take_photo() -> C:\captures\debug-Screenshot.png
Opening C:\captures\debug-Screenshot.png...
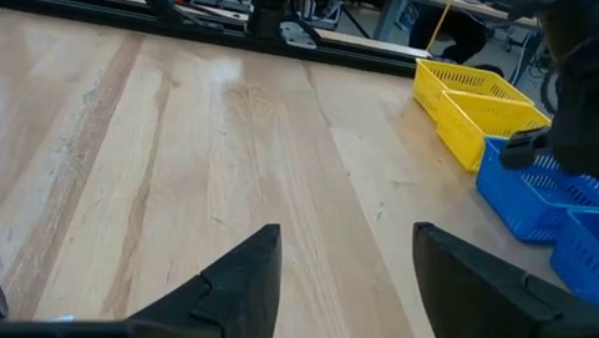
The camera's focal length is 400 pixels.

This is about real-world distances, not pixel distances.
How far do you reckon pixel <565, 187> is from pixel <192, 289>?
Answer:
I'd say 0.534 m.
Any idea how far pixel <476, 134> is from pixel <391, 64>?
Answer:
Approximately 0.279 m.
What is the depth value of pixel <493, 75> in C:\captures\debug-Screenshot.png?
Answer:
0.639 m, roughly.
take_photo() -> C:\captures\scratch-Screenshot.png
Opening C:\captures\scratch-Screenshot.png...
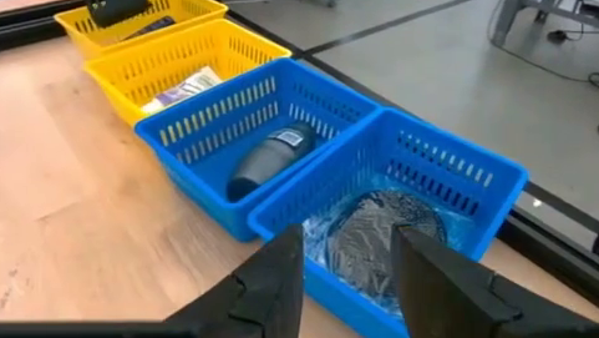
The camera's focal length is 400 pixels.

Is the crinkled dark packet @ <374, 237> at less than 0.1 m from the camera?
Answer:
No.
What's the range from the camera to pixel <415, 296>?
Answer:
Roughly 0.085 m.
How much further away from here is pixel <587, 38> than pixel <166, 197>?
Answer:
by 2.174 m
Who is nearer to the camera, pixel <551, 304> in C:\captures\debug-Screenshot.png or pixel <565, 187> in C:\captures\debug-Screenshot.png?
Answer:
Looks like pixel <551, 304> in C:\captures\debug-Screenshot.png.
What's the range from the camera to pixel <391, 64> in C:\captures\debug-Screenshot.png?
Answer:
Somewhere near 0.691 m.
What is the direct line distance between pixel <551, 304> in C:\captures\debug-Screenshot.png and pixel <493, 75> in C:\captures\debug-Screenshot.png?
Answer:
Roughly 0.664 m.
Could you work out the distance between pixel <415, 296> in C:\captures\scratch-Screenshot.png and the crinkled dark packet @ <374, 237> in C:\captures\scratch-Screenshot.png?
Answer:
Around 0.201 m, point to point.
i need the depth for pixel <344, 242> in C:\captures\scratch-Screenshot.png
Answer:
Depth: 0.282 m.
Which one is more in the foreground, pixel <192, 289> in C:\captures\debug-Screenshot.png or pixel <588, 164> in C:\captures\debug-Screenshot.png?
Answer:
Closer: pixel <192, 289> in C:\captures\debug-Screenshot.png
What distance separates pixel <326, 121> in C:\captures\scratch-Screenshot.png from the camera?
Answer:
Roughly 0.358 m.
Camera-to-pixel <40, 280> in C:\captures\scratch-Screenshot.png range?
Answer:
The depth is 0.265 m.
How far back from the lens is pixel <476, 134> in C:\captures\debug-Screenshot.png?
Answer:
That's 0.453 m.
